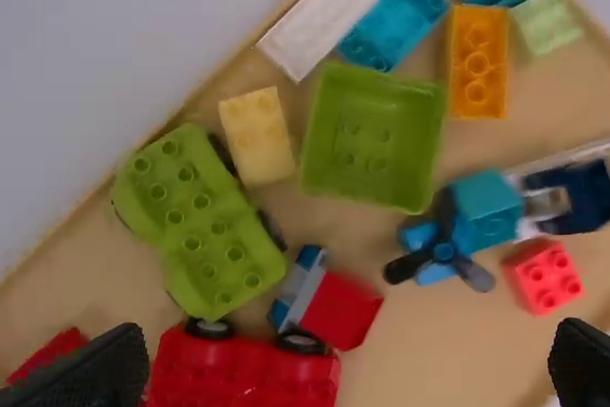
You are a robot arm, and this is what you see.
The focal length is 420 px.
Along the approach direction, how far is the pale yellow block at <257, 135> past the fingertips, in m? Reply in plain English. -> Something like 0.150 metres.
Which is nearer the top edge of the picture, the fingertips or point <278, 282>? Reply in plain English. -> Point <278, 282> is closer to the top edge than the fingertips.
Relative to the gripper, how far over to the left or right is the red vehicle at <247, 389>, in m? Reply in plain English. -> 0.053 metres to the left, approximately.
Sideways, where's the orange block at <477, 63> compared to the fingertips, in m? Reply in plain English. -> Roughly 0.072 metres to the right for the orange block at <477, 63>.
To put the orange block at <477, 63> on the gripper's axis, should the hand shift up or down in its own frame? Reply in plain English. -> To aim directly at the orange block at <477, 63>, the end effector must shift, in its own frame, up.
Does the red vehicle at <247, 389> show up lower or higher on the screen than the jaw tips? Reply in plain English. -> In the frame, the red vehicle at <247, 389> appears lower than the jaw tips.
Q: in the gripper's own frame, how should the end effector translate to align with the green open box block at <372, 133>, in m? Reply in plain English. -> 0.012 metres to the right and 0.001 metres up, then it's aligned.
